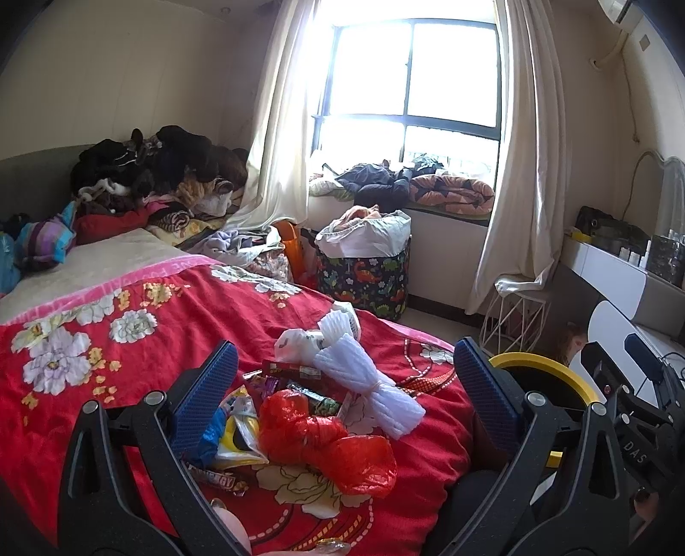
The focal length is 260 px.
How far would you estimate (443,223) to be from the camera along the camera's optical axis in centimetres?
150.8

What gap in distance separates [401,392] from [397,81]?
104.87 inches

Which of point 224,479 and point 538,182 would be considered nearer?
point 224,479

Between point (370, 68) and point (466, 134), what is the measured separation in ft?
3.99

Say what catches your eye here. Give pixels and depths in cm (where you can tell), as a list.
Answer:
- white plastic bag (296, 342): 32.2 cm
- white foam net sleeve (368, 377)
- blue scrap (214, 432): 19.3 cm
- crumpled red plastic bag (317, 441): 20.5 cm
- red flowered bedspread (129, 342): 33.3 cm

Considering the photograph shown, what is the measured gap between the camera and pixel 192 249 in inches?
58.24

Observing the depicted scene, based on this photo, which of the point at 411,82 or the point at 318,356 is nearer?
the point at 318,356

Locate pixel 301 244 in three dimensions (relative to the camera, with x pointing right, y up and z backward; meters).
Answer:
(-0.280, 0.194, -1.813)

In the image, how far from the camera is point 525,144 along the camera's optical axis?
1.01 meters

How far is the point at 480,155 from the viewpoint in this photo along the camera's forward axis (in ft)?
6.08

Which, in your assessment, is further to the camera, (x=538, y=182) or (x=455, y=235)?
(x=455, y=235)

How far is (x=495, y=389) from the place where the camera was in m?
0.07

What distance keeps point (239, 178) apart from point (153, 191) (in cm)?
65.5

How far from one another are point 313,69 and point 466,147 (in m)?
1.43

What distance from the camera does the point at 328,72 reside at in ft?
7.50

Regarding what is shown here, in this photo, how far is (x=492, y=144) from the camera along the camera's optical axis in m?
1.77

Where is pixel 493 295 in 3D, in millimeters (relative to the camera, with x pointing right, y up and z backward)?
(863, -131, -1320)

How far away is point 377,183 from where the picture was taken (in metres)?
1.66
